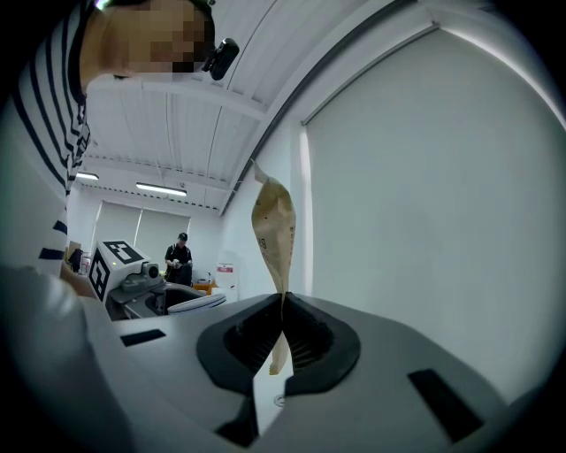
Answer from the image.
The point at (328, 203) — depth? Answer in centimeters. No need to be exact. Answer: 78 cm
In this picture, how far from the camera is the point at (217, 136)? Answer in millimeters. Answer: 1586 mm
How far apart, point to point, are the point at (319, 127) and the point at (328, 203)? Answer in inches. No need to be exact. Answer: 28 in
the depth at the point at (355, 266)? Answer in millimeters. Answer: 568 mm
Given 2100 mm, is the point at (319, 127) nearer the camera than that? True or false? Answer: True
